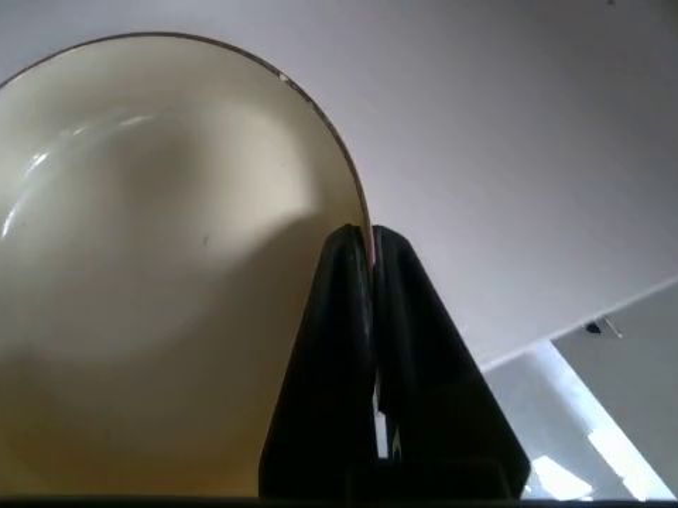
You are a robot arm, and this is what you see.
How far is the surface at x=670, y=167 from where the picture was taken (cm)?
Close to 14.4 cm.
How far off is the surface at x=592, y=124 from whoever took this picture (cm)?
Close to 15.0 cm.
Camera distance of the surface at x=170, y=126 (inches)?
About 6.3 in from the camera.
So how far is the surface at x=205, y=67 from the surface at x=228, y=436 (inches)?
About 4.6 in apart.
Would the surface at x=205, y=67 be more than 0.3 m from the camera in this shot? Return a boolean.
false
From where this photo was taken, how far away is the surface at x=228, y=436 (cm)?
Depth: 14.3 cm.
